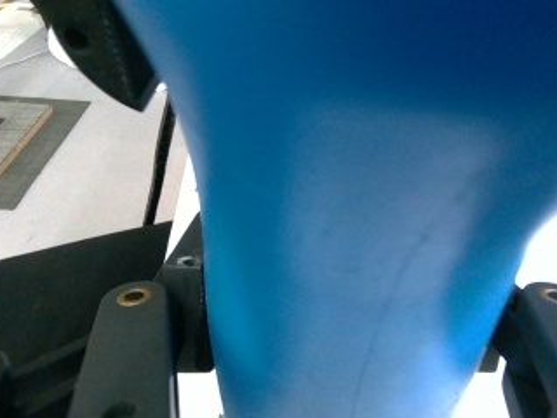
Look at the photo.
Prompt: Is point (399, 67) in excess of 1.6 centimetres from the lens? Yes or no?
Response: Yes

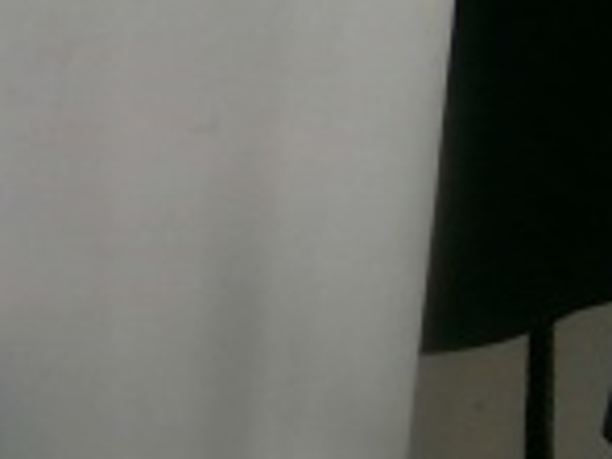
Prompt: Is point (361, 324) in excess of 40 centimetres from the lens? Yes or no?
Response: No

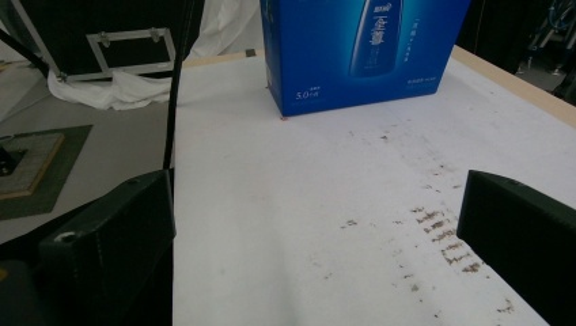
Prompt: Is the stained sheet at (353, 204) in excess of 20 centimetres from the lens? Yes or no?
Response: Yes

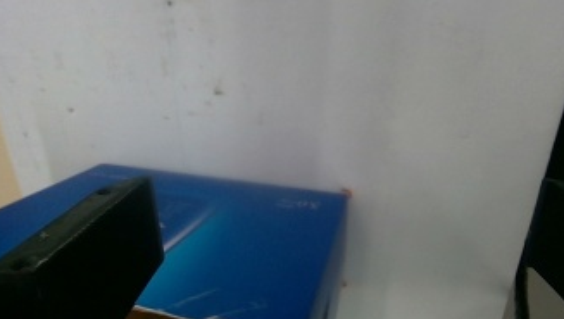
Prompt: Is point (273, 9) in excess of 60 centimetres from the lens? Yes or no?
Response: No

